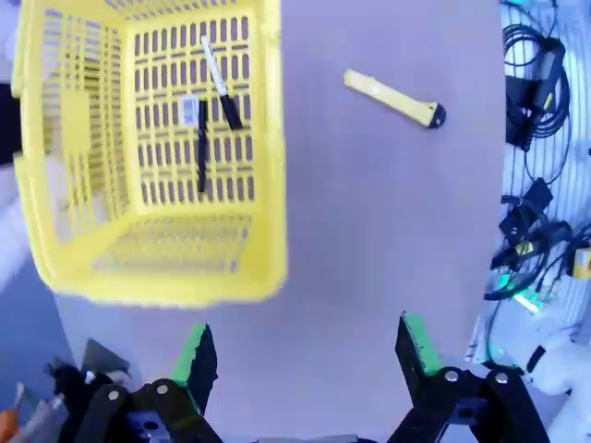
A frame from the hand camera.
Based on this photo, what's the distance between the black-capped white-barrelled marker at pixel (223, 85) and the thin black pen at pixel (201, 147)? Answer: approximately 8.4 centimeters
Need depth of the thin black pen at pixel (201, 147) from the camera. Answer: approximately 41.1 centimeters
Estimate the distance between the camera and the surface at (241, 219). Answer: approximately 41.8 centimeters
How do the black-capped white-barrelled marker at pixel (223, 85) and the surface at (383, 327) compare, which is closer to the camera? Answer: the black-capped white-barrelled marker at pixel (223, 85)
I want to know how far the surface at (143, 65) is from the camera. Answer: approximately 38.6 centimeters
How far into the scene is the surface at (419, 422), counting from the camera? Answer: approximately 8.0 centimeters
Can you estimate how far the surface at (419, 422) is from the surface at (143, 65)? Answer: approximately 47.5 centimeters
